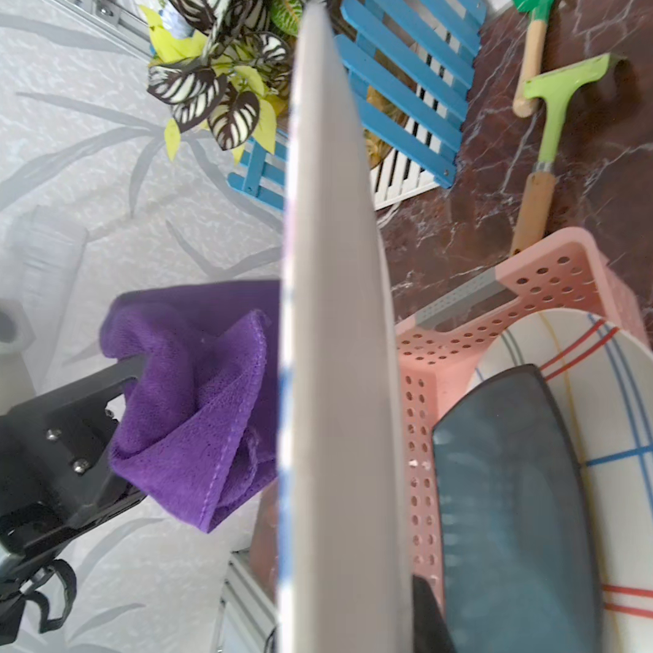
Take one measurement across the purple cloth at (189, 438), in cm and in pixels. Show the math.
Real size ≈ 12.3 cm
Endpoints: (189, 286), (189, 523)
Apparent size = 523 - 286 = 237 px
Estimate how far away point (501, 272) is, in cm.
28.1
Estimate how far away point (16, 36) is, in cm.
54.8
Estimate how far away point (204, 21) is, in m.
0.362
